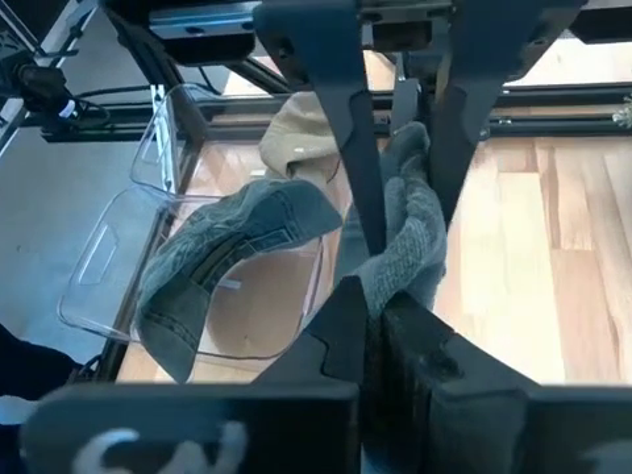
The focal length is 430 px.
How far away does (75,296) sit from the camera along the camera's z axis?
43.8 cm

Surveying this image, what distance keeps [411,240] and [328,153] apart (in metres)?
0.32

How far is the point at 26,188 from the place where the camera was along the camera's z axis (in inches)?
78.72

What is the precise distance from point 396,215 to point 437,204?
15mm

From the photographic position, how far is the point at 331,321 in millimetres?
80

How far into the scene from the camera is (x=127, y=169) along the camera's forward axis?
75.69 inches

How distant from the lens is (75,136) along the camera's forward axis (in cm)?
72.0

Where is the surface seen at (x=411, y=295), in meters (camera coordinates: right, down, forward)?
(0.021, 0.013, 0.095)

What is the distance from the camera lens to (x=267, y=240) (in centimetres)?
41.9

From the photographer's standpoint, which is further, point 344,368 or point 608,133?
point 608,133

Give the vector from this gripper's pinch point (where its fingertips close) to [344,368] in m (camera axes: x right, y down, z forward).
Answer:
(-0.008, 0.002, -0.045)

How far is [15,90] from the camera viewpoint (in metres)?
0.63

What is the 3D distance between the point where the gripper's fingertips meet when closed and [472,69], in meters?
0.07

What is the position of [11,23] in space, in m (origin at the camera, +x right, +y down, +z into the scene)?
(-1.723, -1.208, 2.395)

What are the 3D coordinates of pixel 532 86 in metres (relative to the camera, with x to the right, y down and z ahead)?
(0.295, -0.206, 0.572)

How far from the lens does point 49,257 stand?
173.5 cm

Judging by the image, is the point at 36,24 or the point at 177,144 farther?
the point at 36,24

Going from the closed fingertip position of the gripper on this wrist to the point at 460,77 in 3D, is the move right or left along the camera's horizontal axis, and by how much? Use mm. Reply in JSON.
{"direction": "right", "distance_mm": 28}

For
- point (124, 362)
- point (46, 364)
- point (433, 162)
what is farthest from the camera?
point (46, 364)

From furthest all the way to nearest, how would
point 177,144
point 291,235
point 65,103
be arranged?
point 65,103 → point 177,144 → point 291,235

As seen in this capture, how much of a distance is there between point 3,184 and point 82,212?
56.7cm

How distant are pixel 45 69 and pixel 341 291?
0.74 m

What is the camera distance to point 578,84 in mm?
556

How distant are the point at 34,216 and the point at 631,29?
7.248 ft

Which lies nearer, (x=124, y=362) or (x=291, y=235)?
(x=291, y=235)

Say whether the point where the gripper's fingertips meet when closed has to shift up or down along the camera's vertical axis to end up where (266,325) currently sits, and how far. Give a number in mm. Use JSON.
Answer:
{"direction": "down", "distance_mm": 84}

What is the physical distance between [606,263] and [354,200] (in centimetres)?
44.0
